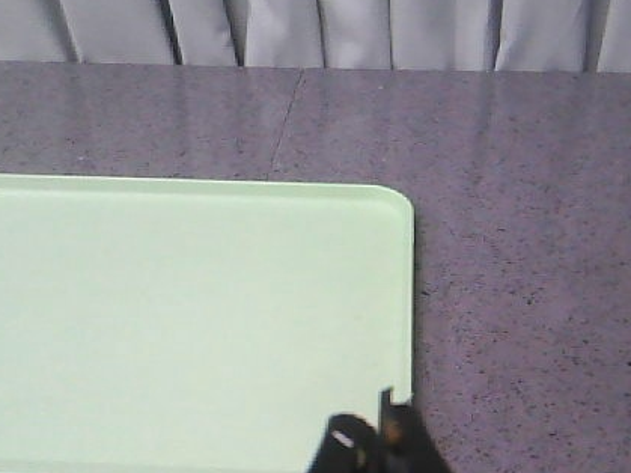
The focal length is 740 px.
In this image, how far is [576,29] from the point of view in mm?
696

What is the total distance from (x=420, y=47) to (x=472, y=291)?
351 mm

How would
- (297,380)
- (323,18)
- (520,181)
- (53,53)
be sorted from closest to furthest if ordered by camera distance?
(297,380), (520,181), (323,18), (53,53)

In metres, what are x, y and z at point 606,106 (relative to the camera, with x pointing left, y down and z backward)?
(-0.261, -0.117, -0.659)

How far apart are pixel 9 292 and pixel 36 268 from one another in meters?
0.026

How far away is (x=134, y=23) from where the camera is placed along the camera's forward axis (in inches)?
29.61

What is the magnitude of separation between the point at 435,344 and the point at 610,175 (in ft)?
0.786

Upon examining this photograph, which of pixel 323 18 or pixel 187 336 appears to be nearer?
pixel 187 336

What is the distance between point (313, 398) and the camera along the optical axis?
38.5 centimetres

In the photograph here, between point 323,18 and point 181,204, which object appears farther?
point 323,18

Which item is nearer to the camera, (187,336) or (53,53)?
(187,336)

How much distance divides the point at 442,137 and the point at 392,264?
188mm

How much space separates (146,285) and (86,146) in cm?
21.3

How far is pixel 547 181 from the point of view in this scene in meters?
0.557

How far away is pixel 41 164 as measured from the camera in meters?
0.611

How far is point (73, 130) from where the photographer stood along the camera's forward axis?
66.0 centimetres

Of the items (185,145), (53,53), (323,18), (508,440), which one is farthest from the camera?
(53,53)

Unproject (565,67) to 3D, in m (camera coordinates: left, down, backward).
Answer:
(-0.244, -0.165, -0.720)

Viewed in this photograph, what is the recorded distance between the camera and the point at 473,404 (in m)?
0.379

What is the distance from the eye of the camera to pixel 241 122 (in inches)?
26.06

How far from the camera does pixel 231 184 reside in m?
0.548

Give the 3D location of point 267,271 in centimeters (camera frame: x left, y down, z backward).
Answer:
(3.1, 2.3, -47.5)

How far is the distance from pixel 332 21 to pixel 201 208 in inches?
11.42
